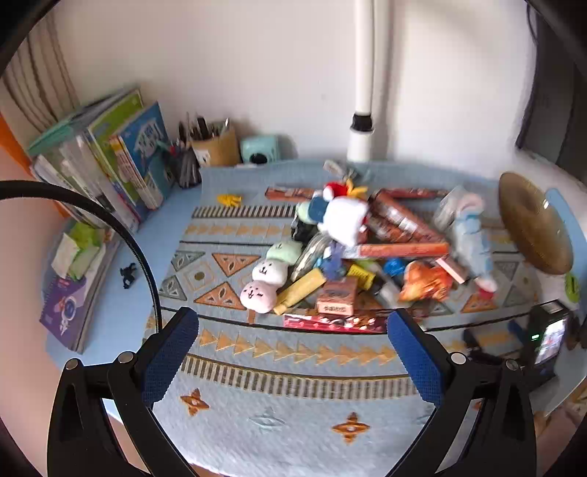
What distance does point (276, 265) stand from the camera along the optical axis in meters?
0.308

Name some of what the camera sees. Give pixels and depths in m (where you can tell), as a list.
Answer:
- white lamp pole (363, 80): 0.298 m
- orange packet (425, 280): 0.258 m
- patterned blue mat (293, 367)
- white plush (345, 218): 0.278 m
- pen holder (217, 146): 0.352 m

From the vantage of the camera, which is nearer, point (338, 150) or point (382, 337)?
point (382, 337)

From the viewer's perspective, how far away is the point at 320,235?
30.9cm

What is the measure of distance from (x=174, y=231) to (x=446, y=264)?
0.452m

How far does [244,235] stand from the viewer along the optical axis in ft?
1.150

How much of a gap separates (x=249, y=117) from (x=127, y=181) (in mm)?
259

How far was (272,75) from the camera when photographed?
309mm

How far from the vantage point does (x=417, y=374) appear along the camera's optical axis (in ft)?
0.227

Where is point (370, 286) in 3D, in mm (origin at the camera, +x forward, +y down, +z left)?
(284, 55, -103)

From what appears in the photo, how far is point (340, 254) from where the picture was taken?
0.289 meters

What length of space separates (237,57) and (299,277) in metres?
0.382

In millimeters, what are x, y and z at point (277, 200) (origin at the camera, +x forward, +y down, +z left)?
(383, -76, 26)

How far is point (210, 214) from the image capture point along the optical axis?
0.383 meters

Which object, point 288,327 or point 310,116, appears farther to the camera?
point 310,116

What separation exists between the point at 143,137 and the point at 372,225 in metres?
0.440

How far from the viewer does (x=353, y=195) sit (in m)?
0.303
